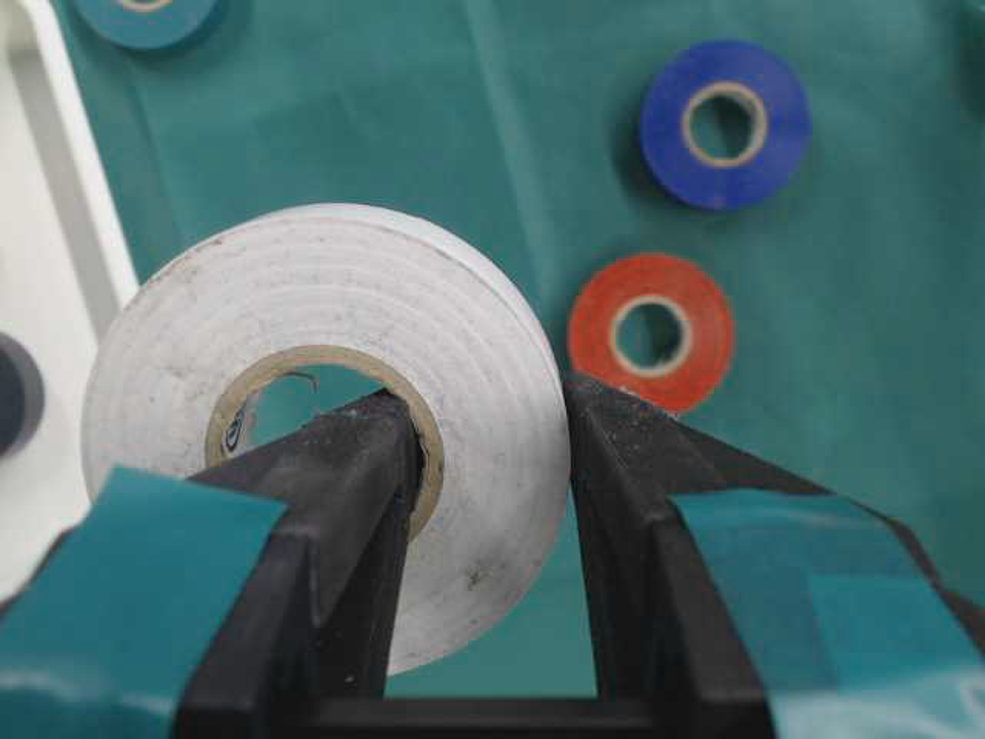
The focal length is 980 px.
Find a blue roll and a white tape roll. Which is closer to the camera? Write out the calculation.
Blue roll: at (733, 70), depth ≈ 44.2 cm
White tape roll: at (367, 288), depth ≈ 14.1 cm
Comparison: 14.1 < 44.2
Answer: white tape roll
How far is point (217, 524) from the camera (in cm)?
8.8
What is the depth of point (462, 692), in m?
0.485
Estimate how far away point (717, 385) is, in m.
0.469
